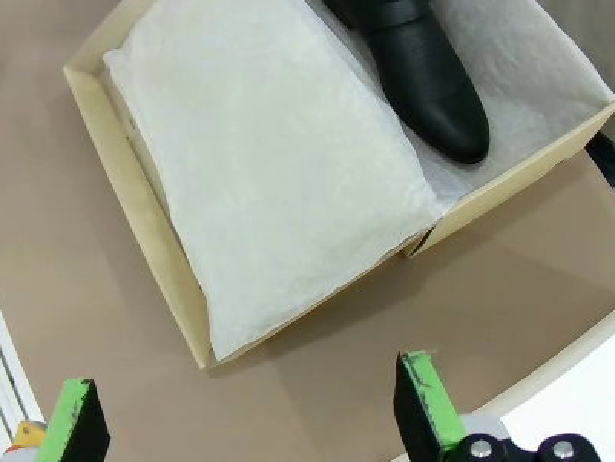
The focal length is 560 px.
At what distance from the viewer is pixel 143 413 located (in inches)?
18.10

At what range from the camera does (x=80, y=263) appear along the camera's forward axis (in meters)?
0.509

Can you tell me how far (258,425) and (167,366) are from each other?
9.5cm

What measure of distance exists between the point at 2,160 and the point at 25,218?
3.33 inches

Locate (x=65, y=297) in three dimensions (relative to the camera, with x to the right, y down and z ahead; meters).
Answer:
(-0.231, 0.066, 0.500)

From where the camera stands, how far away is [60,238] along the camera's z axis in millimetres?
519

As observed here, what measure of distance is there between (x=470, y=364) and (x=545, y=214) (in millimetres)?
146

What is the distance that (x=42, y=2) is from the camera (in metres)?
0.625

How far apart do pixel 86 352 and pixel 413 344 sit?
292 millimetres

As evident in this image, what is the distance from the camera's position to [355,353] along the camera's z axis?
45.4 cm

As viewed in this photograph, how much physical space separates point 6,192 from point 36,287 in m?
0.119

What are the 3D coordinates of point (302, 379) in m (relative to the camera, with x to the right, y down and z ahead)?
(-0.002, 0.123, 0.453)

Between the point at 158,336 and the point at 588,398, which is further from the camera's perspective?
the point at 158,336

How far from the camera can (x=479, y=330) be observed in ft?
1.461

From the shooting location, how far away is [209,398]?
45.8cm

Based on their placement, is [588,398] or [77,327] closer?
[588,398]

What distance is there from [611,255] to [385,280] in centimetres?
20.4

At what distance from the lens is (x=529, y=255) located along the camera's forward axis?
45.6 centimetres

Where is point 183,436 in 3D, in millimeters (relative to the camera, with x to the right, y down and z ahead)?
(-103, 177, 450)

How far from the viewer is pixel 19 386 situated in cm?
54.7

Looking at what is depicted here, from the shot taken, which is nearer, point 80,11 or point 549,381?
point 549,381
